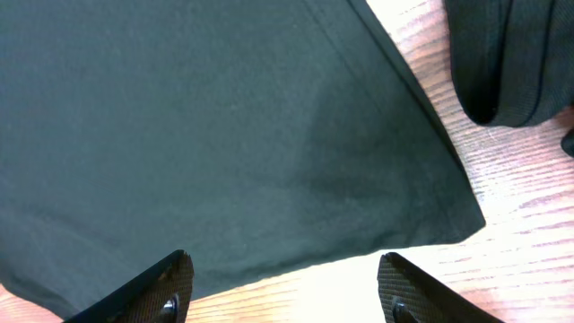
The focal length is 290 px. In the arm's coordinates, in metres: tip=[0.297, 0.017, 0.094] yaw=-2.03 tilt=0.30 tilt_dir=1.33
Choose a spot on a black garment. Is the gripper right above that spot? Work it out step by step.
Black garment: at (221, 131)
Spot straight below the gripper: (333, 140)
Gap right in the picture ~ -0.080 m
Gap up in the picture ~ -0.004 m
Picture right, in the arm's axes = (cos(yaw), sin(yaw)) = (cos(-2.03), sin(-2.03)) = (-0.443, -0.896)
Picture up, in the arm's axes = (-sin(yaw), cos(yaw)) = (0.896, -0.443)
Move = gap right * picture right + gap up * picture up = -0.080 * (-0.443, -0.896) + (-0.004) * (0.896, -0.443) = (0.032, 0.073) m
New position = tip + move = (0.297, 0.017) + (0.032, 0.073) = (0.329, 0.090) m
Distance to move = sqrt(0.032**2 + 0.073**2) = 0.080 m
Lined up (within 0.02 m)? 0.080 >= 0.02, so no
